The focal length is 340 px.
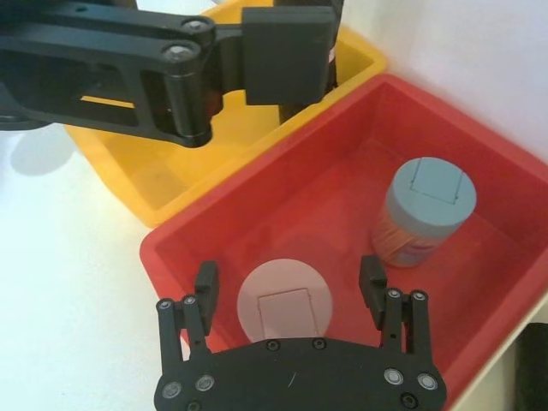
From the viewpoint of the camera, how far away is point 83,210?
30.4 centimetres

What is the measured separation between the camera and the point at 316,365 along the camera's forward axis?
10.5 centimetres

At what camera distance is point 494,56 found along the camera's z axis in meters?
0.23

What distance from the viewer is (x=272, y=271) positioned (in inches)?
7.24

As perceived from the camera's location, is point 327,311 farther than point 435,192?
No

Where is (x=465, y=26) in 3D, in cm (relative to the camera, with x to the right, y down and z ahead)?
(13.3, -12.5, 23.2)

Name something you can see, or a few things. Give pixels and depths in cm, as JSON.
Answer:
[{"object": "red bin", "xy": [196, 223], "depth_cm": 22.5}, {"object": "pink-lidded container", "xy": [284, 301], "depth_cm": 17.5}, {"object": "grey-lidded jar", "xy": [425, 211], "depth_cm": 19.8}]

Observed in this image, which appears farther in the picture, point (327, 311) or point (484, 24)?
point (484, 24)

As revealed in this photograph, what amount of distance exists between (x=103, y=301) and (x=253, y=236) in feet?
0.43

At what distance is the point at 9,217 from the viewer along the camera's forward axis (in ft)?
1.01

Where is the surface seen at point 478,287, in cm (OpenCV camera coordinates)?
(15.1, 6.1, 24.9)

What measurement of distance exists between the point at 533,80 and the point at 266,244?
22.0 cm

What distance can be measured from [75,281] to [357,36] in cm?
32.5

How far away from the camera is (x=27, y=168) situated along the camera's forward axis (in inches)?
13.03

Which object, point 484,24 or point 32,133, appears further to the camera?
point 32,133

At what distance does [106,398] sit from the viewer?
0.23 m

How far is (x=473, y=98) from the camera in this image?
0.26 m

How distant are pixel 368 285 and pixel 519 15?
7.57 inches
